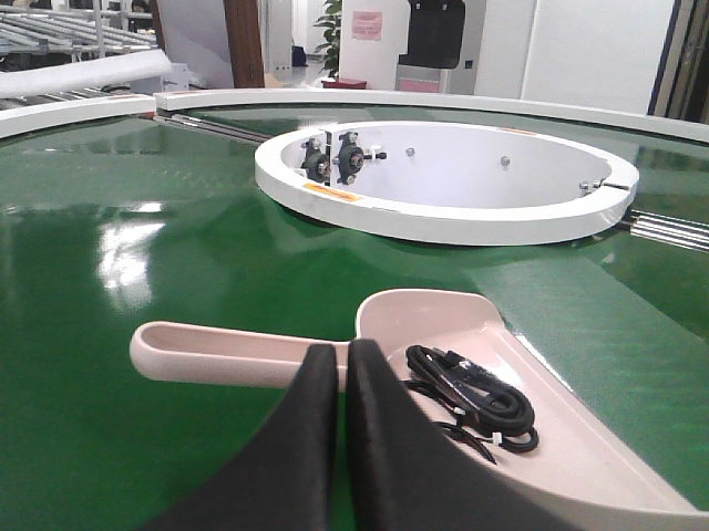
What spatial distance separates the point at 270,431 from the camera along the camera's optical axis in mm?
88

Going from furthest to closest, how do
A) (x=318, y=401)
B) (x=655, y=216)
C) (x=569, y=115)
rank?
(x=569, y=115) > (x=655, y=216) > (x=318, y=401)

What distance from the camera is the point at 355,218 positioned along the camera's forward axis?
2.092 feet

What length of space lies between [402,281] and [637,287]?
23.6 cm

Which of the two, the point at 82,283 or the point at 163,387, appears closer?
the point at 163,387

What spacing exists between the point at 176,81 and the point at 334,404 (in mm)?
1899

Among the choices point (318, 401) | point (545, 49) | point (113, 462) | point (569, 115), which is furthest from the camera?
point (545, 49)

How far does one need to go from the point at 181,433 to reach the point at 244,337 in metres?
0.09

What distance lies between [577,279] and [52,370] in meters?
0.48

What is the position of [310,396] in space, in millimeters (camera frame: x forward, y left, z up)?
(100, 5, -28)

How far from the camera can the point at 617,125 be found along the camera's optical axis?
4.794ft

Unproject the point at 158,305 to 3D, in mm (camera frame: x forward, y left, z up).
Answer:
(471, 153, -55)

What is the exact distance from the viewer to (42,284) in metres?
0.50

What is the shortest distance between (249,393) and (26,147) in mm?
790

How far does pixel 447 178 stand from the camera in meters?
1.16

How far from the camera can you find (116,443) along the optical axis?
1.055 ft

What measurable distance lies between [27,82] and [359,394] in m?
1.75

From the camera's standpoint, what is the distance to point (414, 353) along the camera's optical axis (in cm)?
38.6

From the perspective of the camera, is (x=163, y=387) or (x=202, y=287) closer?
(x=163, y=387)

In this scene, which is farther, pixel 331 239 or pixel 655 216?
pixel 655 216

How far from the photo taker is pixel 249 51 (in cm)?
190.8

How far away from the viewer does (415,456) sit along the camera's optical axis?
78 millimetres

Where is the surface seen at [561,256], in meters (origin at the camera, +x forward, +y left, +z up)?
(0.608, -0.247, -0.016)
